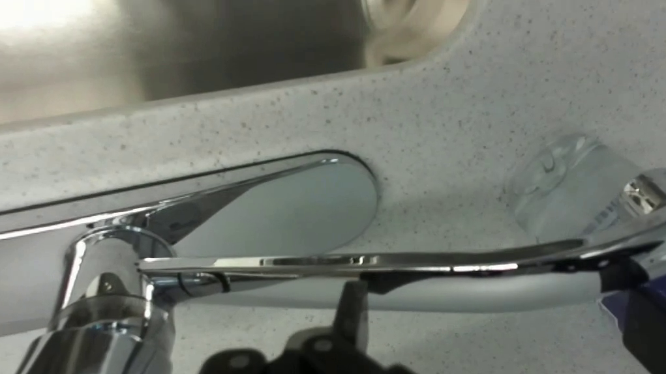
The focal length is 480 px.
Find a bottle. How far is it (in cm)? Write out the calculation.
Pixel: (569, 183)
Edges: (514, 214), (630, 161)
Size in the image = √((630 − 514)² + (214 − 161)²) = 128 px
True size ≈ 7.4 cm
Distance = focal length × true size ÷ size in the image = 480 × 7.4 ÷ 128 = 27.8 cm
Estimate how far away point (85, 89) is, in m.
0.199
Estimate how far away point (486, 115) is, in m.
0.268
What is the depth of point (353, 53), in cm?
23.1
